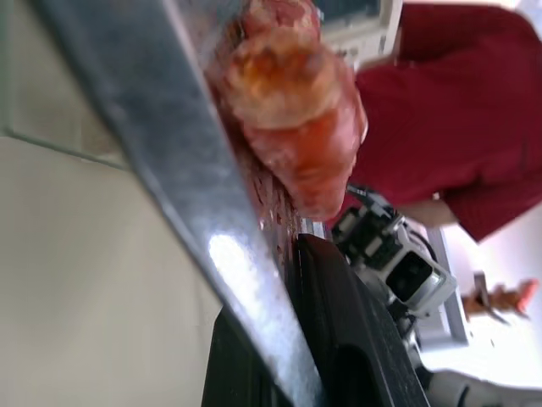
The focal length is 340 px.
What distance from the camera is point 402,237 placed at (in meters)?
0.298

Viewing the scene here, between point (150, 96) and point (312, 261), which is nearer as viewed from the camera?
point (150, 96)

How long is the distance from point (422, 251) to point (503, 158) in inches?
28.04

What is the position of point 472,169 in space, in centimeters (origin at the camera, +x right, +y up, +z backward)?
(51.4, 9.0, -84.3)

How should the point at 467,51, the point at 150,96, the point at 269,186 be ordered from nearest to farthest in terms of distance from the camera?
the point at 150,96 < the point at 269,186 < the point at 467,51

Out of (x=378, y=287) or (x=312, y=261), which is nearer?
(x=312, y=261)

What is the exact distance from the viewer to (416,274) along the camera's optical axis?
27.7 cm

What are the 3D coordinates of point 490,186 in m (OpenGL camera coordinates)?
(0.571, 0.048, -0.860)

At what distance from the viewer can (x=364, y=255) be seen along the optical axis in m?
0.307

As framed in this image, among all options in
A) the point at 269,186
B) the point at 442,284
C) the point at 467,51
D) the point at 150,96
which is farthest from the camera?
the point at 467,51

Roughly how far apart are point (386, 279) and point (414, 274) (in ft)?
0.086

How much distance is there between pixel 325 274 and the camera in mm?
69

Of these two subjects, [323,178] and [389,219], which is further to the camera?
[389,219]

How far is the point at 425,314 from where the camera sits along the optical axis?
0.900ft

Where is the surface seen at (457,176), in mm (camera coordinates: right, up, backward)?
(482, 72, -856)

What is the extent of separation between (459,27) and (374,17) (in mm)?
718

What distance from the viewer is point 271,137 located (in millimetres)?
63

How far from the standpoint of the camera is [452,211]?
0.910 m

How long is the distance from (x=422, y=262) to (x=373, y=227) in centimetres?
5.0

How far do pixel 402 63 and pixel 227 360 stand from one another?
3.240ft

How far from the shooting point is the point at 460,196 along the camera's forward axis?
89.4 centimetres

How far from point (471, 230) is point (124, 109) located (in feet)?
3.404

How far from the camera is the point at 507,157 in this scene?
0.821m
